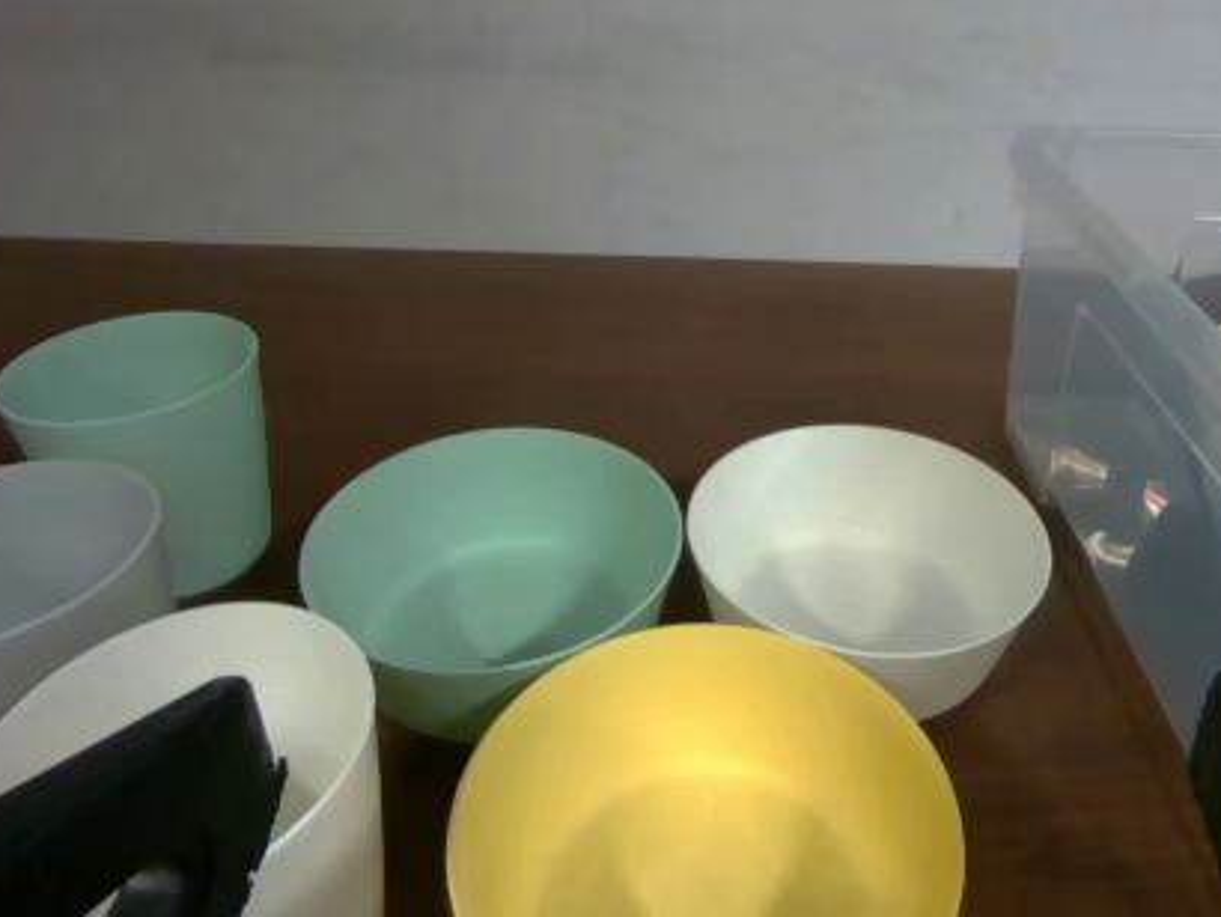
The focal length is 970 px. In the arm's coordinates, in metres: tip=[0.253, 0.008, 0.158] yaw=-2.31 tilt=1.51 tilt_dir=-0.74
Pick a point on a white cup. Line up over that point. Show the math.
White cup: pixel (326, 835)
Spot straight below the gripper: below the picture
Gap right in the picture ≈ -0.076 m
Gap up in the picture ≈ 0.051 m
Picture right, in the arm's axes = (cos(yaw), sin(yaw)) = (cos(-2.31), sin(-2.31)) = (-0.674, -0.739)
Picture up, in the arm's axes = (-sin(yaw), cos(yaw)) = (0.739, -0.674)
Move = gap right * picture right + gap up * picture up = -0.076 * (-0.674, -0.739) + 0.051 * (0.739, -0.674) = (0.089, 0.022) m
Goal = tip + move = (0.253, 0.008) + (0.089, 0.022) = (0.342, 0.030) m
Distance to move = sqrt(0.089^2 + 0.022^2) = 0.092 m
Lined up before the move (within 0.02 m)? 0.092 >= 0.02, so no
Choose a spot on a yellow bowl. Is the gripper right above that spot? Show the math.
Yellow bowl: pixel (698, 769)
Spot straight below the gripper: below the picture
Gap right in the picture ≈ -0.006 m
Gap up in the picture ≈ 0.124 m
Picture right, in the arm's axes = (cos(yaw), sin(yaw)) = (cos(-2.31), sin(-2.31)) = (-0.674, -0.739)
Picture up, in the arm's axes = (-sin(yaw), cos(yaw)) = (0.739, -0.674)
Move = gap right * picture right + gap up * picture up = -0.006 * (-0.674, -0.739) + 0.124 * (0.739, -0.674) = (0.096, -0.079) m
Goal = tip + move = (0.253, 0.008) + (0.096, -0.079) = (0.349, -0.071) m
Distance to move = sqrt(0.096^2 + (-0.079)^2) = 0.124 m
Lined up (within 0.02 m)? 0.124 >= 0.02, so no
